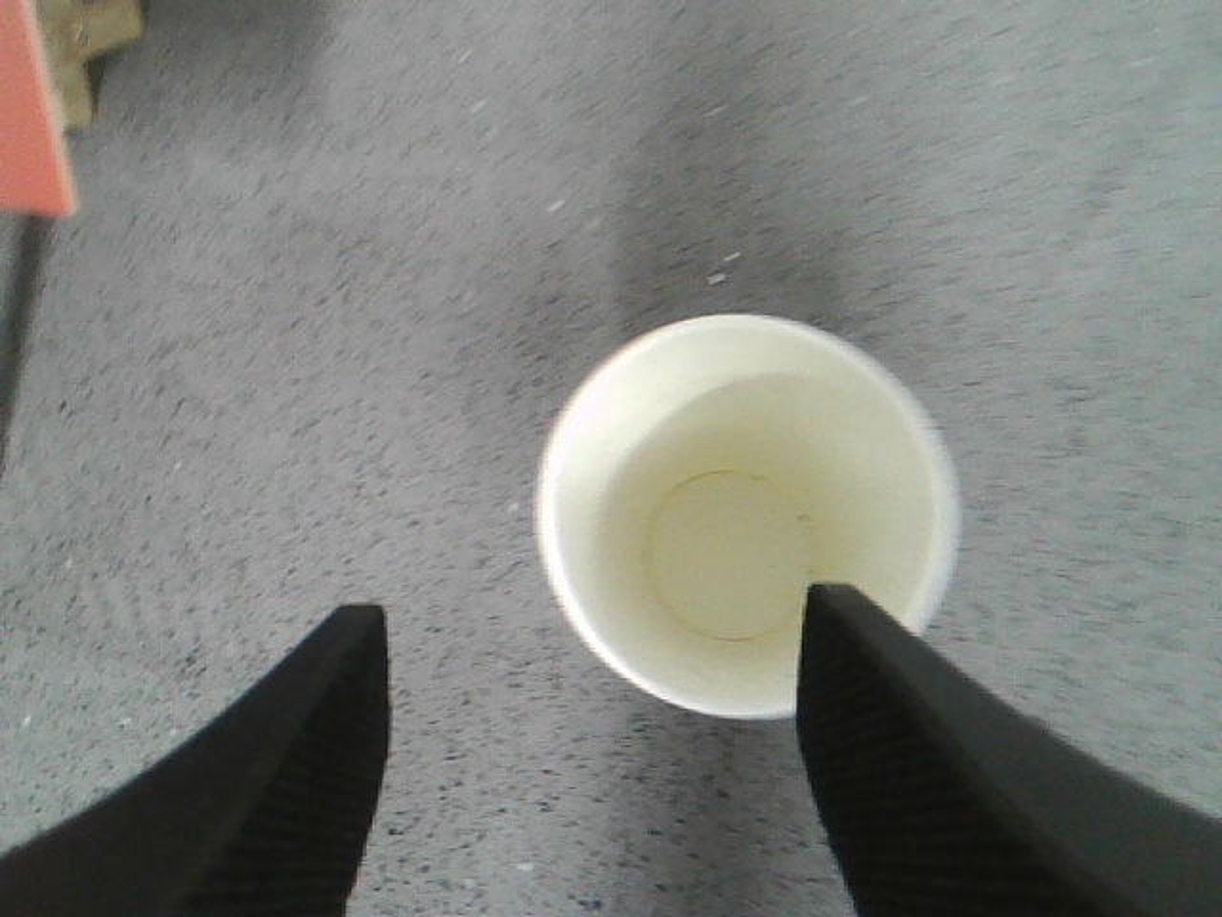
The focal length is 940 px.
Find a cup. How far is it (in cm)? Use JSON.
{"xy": [739, 459], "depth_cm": 31.1}
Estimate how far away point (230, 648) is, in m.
0.344
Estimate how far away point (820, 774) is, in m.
0.111
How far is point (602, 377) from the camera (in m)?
0.218
